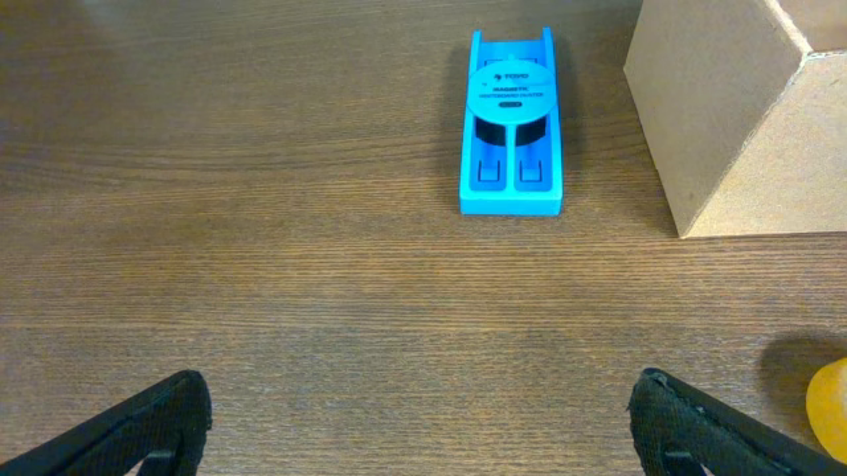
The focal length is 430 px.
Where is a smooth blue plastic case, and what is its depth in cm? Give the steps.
Location: (510, 177)
Edges: (465, 121), (559, 121)
Apparent size = 559 - 465 = 94 px
True size: about 5.2 cm
Distance = focal length * true size / apparent size = 430 * 5.2 / 94 = 23.8 cm
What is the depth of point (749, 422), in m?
0.068
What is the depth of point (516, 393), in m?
0.188
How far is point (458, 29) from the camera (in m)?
0.330
